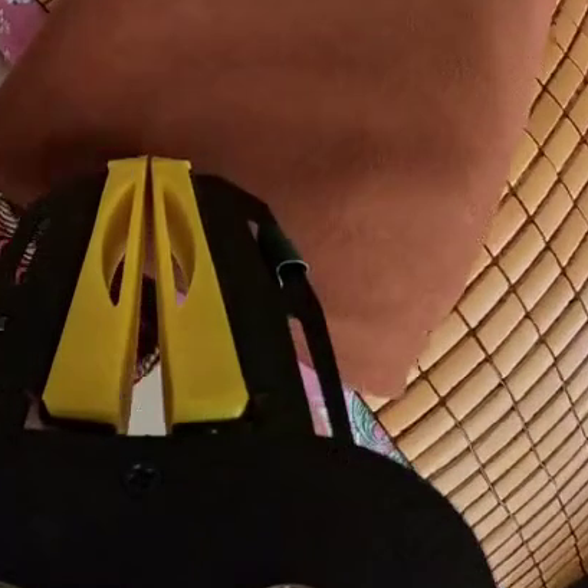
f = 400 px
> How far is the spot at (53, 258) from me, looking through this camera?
0.075m
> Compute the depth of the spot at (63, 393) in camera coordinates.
0.061m
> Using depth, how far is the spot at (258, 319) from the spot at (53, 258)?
0.045m
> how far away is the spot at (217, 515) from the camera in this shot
0.052m
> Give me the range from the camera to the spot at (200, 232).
0.091m
